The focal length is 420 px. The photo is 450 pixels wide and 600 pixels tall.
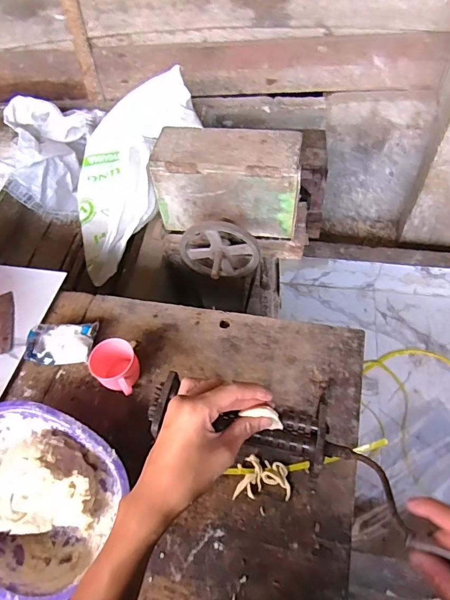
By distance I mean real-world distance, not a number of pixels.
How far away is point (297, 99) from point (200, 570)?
5.301 feet

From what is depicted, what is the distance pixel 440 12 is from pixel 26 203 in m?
1.55

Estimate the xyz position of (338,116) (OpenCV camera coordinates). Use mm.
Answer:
(445, -721, 1659)

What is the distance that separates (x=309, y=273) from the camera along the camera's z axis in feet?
5.78

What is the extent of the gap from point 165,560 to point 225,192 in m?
0.77

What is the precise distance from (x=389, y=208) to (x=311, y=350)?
1503 millimetres

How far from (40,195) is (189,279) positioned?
0.70 meters

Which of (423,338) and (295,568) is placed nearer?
(295,568)

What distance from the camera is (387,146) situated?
5.711 ft

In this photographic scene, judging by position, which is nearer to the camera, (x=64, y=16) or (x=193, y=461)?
(x=193, y=461)

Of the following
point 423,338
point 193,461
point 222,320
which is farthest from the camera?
point 423,338

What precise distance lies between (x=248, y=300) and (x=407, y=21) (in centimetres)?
110.3

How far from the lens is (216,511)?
2.003ft

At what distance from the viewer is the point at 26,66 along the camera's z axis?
1.73 m

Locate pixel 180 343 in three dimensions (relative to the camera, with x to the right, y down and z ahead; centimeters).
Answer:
(-8.1, 8.0, 77.7)

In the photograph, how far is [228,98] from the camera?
165.7 cm

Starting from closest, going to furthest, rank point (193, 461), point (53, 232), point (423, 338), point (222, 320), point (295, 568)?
1. point (193, 461)
2. point (295, 568)
3. point (222, 320)
4. point (53, 232)
5. point (423, 338)

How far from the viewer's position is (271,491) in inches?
24.34

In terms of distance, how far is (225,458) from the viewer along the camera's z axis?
1.205 feet

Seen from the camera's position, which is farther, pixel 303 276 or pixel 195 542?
pixel 303 276

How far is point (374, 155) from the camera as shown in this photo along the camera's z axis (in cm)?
177.4

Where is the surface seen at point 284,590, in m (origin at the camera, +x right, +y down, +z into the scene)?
(0.078, 0.379, 0.551)

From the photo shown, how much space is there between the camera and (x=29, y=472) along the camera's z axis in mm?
612
